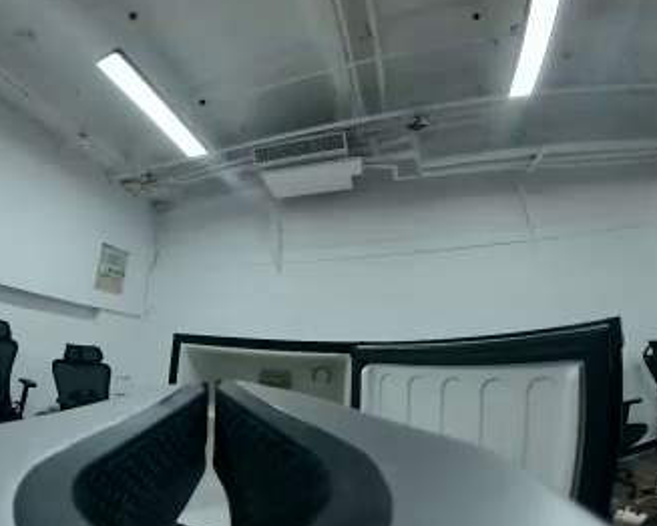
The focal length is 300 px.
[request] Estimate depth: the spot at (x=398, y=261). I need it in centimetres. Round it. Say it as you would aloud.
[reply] Three hundred fourteen centimetres.
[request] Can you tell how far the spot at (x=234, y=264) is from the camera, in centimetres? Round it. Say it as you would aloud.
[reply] Three hundred forty centimetres.
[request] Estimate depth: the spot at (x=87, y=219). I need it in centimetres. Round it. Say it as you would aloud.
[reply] Two hundred fifty centimetres.
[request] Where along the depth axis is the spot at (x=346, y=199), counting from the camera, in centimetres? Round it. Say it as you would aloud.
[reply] Three hundred thirty-seven centimetres.
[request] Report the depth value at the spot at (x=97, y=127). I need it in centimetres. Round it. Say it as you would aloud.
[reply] Two hundred twenty-six centimetres.
